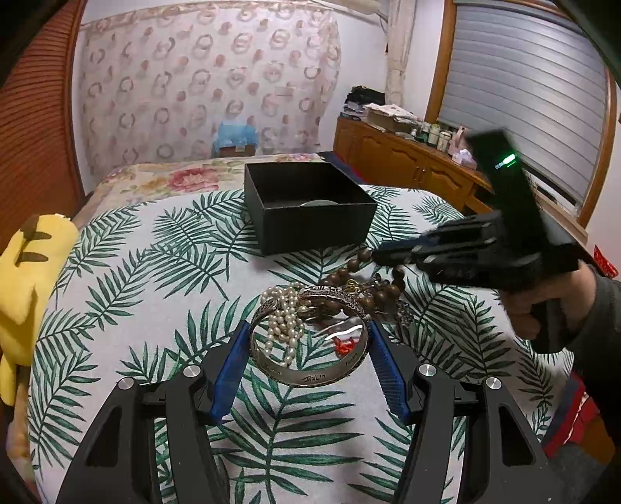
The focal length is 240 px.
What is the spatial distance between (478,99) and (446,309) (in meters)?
1.934

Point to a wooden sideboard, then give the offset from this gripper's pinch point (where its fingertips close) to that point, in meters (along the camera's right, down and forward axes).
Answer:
[408, 159], offset (0.677, -0.758, 1.301)

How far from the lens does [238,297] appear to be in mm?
201

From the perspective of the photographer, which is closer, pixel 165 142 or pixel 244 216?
pixel 244 216

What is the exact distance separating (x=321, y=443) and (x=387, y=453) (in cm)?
4.6

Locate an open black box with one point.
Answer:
(306,205)

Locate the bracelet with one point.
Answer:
(372, 287)

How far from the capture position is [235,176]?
1.083 metres

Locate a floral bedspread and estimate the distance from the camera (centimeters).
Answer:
(174, 178), 100.2 centimeters

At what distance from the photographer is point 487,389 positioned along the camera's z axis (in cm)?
5.7

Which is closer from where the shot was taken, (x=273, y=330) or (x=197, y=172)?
(x=273, y=330)

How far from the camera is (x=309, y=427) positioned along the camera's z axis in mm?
129

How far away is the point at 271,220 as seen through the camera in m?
0.216

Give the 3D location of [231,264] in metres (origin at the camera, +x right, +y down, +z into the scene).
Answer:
(-0.078, 0.001, 0.229)

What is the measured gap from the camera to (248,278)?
0.218m

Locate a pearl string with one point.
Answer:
(283, 321)

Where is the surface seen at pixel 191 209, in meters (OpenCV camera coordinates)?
(-0.161, -0.075, 0.293)

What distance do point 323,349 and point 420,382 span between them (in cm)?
11.1

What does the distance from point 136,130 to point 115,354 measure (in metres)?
2.091

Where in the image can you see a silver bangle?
(310, 349)

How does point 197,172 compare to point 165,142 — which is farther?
point 165,142

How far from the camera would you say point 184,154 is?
5.537ft

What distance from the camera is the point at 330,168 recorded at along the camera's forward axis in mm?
327
